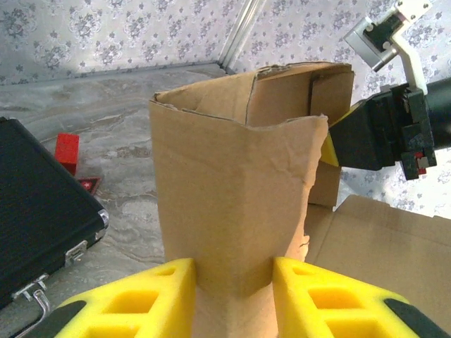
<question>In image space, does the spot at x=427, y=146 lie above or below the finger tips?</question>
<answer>above</answer>
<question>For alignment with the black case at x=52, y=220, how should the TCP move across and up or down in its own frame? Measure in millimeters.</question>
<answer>left 202 millimeters, then down 112 millimeters</answer>
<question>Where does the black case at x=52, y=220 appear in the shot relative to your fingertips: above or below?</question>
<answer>above</answer>
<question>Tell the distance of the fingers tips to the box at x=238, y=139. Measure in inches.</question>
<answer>1.9 inches</answer>
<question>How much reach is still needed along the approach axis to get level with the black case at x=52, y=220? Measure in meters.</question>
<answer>0.182 meters</answer>
